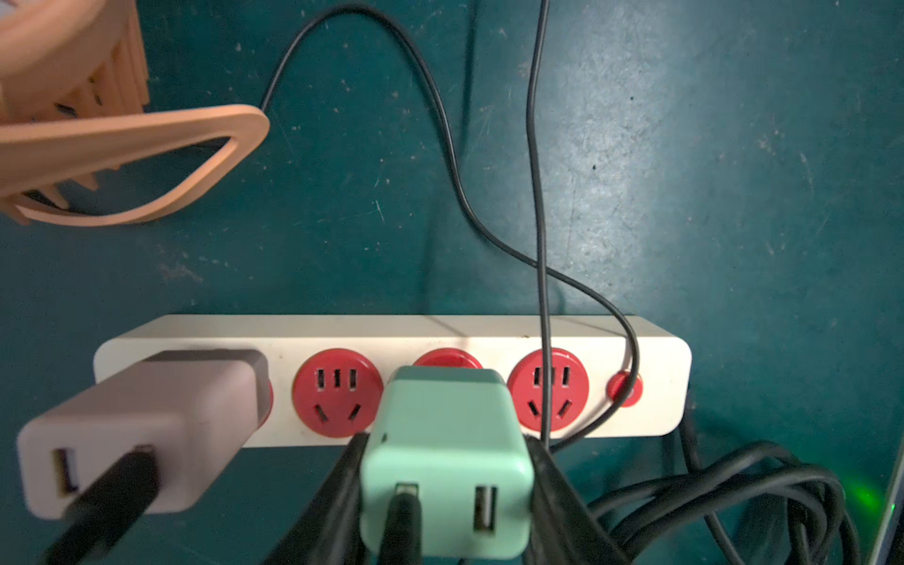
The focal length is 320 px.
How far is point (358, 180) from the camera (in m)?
0.14
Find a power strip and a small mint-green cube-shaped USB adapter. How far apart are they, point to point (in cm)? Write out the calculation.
Power strip: at (391, 340), depth ≈ 12.9 cm
Small mint-green cube-shaped USB adapter: at (447, 446), depth ≈ 7.6 cm
Gap in the image plane ≈ 2.7 cm
Depth gap = 12.9 - 7.6 = 5.3 cm
Total distance = √(gap in the image plane² + depth gap²) = √(2.7² + 5.3²) = 5.9 cm
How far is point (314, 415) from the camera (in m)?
0.13
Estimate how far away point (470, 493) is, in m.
0.07
